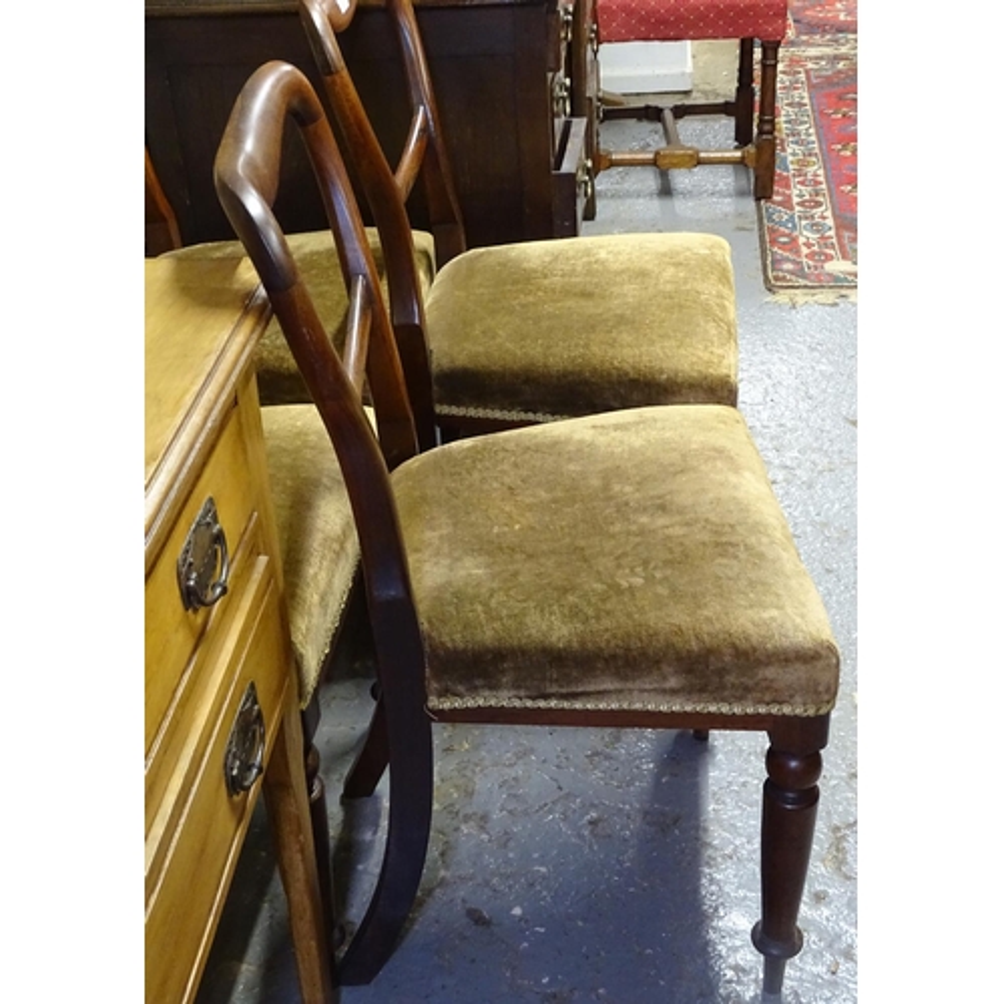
Question: is the dark wood chair leg located at 398,828 thinner than 0.2 ft across
Write 1 for yes and 0 for no.
Answer: 1

Question: Longest visible extent of the dining chair located at 545,561? I need it in feet. Tell me briefly.
Answer: Best guess, 3.0 ft.

Question: Tell me the distance from the viewpoint to the gold velvet seat cushion located at 609,583. I need it in feet. Answer in a sentence.
Answer: I'd say 6.1 ft.

